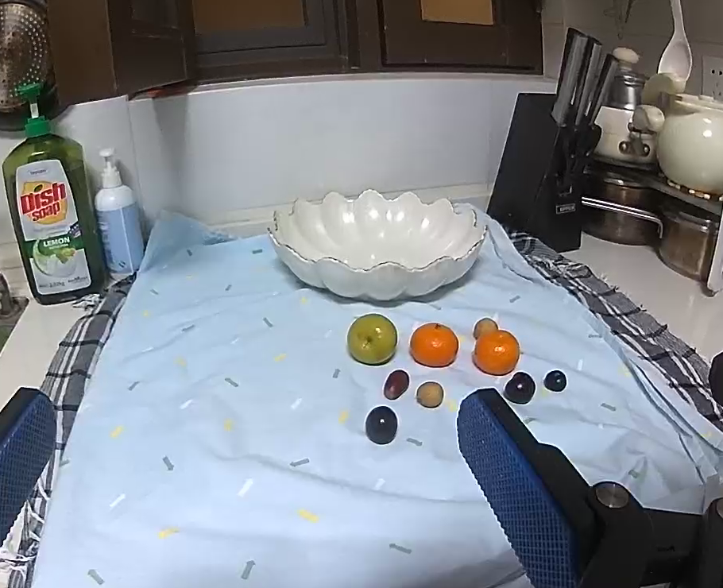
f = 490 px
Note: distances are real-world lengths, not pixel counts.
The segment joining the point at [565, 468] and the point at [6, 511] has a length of 108 mm.
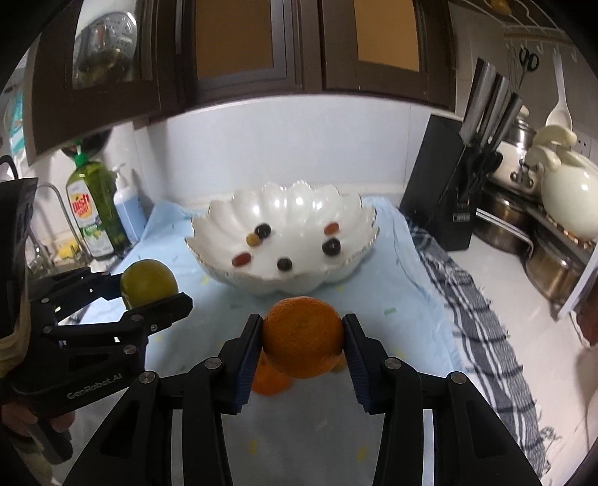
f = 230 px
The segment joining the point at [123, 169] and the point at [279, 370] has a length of 542 mm.
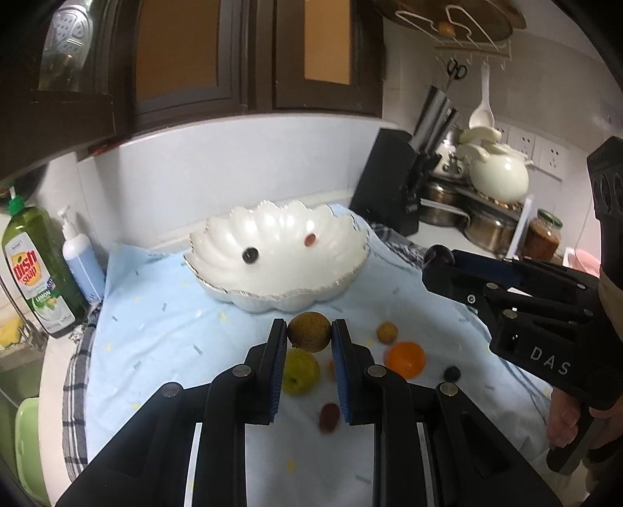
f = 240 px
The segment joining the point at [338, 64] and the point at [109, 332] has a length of 762 mm.
